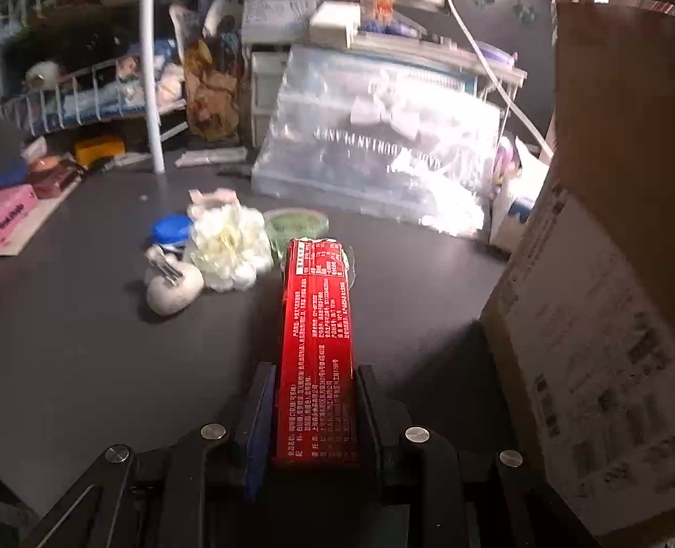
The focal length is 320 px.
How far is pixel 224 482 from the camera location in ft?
0.196

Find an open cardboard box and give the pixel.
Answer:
[622,301]

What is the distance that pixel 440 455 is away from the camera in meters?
0.068

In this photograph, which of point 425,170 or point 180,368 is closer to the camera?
point 180,368

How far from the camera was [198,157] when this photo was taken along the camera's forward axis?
337 mm

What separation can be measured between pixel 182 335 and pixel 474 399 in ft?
0.506

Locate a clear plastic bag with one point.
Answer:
(379, 156)

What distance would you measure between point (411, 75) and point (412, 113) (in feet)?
0.176

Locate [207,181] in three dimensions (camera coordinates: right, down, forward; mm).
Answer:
(-130, -96, 295)

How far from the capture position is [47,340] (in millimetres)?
129

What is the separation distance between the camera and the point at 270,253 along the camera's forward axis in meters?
0.187

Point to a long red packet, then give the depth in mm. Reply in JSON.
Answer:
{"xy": [316, 333], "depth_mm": 126}

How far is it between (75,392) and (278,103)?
0.292 metres

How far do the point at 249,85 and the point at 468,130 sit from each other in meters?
0.254

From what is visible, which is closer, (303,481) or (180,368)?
(303,481)

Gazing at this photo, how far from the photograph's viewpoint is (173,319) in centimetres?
15.9

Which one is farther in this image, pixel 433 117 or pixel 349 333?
pixel 433 117

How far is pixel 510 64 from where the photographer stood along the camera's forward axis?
267 millimetres

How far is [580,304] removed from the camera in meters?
0.096

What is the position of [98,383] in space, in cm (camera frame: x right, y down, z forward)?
(-11.8, 5.3, 11.9)
